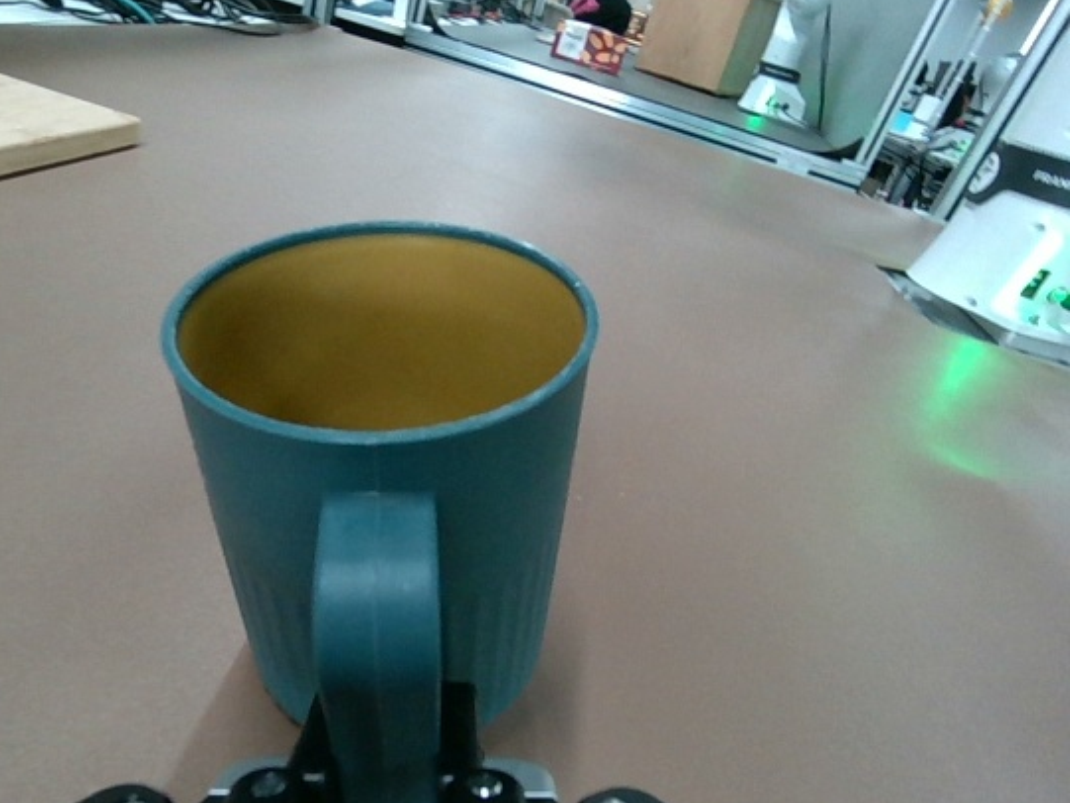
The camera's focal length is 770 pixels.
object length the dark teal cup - 4.6 in
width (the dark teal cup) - 2.8 in
